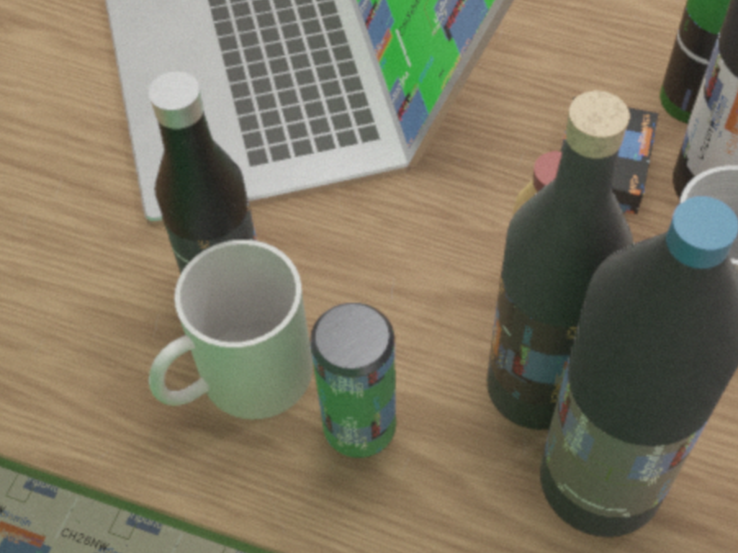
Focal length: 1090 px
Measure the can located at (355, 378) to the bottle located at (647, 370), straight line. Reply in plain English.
About 19.4 cm apart.
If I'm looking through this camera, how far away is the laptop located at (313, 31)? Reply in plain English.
It's roughly 98.3 cm from the lens.
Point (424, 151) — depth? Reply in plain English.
89.1 cm from the camera.
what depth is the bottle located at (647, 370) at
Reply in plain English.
54.3 cm from the camera.
